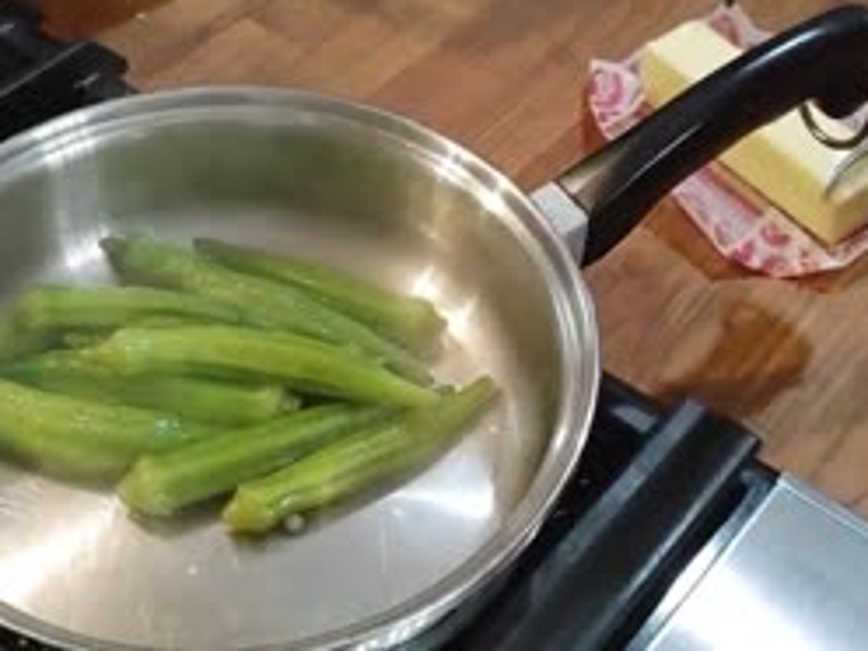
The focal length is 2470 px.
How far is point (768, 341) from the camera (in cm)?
92.1
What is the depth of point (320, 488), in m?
0.827
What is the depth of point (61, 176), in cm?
89.7
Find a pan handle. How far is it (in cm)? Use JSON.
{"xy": [722, 120], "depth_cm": 87.1}
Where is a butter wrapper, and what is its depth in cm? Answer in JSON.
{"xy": [747, 208], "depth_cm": 96.5}
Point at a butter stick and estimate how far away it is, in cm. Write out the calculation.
Position in the image: (771, 145)
Opposite edges: (649, 43), (862, 225)
Apparent size = √((862 − 649)² + (225 − 43)²) = 280 px
Actual size ≈ 10.8 cm
Depth = focal length × actual size / apparent size = 2470 × 10.8 / 280 = 95.3 cm
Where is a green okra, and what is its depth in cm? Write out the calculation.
Position in the image: (260, 362)
Opposite edges: (92, 348), (435, 393)
Apparent size = √((435 − 92)² + (393 − 348)²) = 346 px
Actual size ≈ 11.9 cm
Depth = focal length × actual size / apparent size = 2470 × 11.9 / 346 = 85.0 cm
